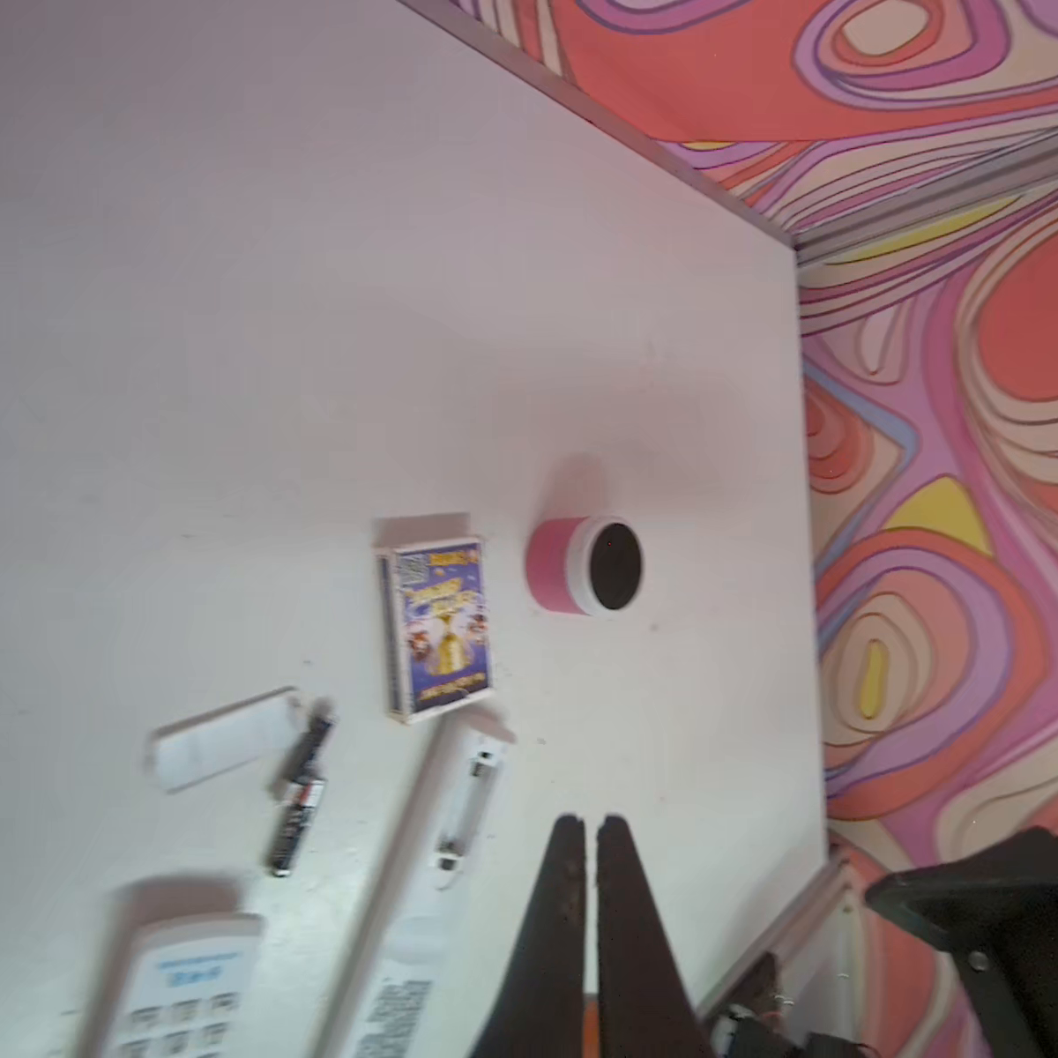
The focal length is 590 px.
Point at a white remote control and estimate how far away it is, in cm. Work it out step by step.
Position in the image: (191, 957)
Edges: (126, 973), (242, 1001)
Apparent span = √((242 − 126)² + (1001 − 973)²) = 119 px
Actual span ≈ 4.8 cm
Depth = focal length × actual span / apparent span = 590 × 4.8 / 119 = 23.8 cm
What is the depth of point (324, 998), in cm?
29.7
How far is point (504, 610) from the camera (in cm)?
38.4
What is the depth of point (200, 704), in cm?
26.0
